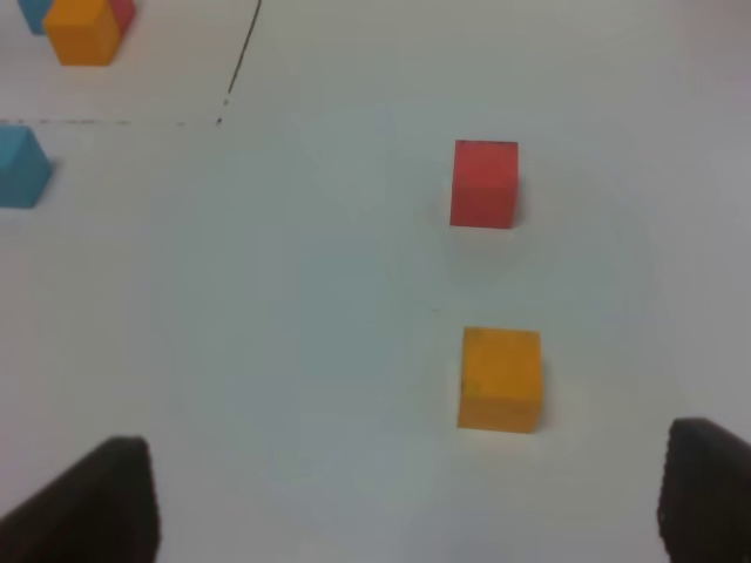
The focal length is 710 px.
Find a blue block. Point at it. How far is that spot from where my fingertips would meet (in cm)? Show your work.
Where the fingertips would meet: at (392, 460), depth ≈ 12.0 cm
Blue block: at (25, 164), depth ≈ 47.7 cm
Ahead = object depth − fingertip depth = 47.7 − 12.0 = 35.7 cm
Right of the fingertips ≈ -23.6 cm
Down from the fingertips ≈ -10.8 cm
Total distance = √(ahead² + right² + down²) = √(35.7² + (-23.6)² + (-10.8)²) = 44.1 cm
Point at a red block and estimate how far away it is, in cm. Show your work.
Pixel: (486, 164)
Edges: (482, 227), (488, 140)
Apparent size = √((488 − 482)² + (227 − 140)²) = 87 px
True size ≈ 5.5 cm
Depth = focal length × true size ÷ apparent size = 710 × 5.5 ÷ 87 = 44.9 cm
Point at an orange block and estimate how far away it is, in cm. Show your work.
Pixel: (501, 363)
Edges: (499, 430), (505, 330)
Apparent size = √((505 − 499)² + (430 − 330)²) = 100 px
True size ≈ 5.2 cm
Depth = focal length × true size ÷ apparent size = 710 × 5.2 ÷ 100 = 36.9 cm
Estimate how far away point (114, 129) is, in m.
0.53
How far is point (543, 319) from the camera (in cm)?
42.2
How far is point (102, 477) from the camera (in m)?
0.10
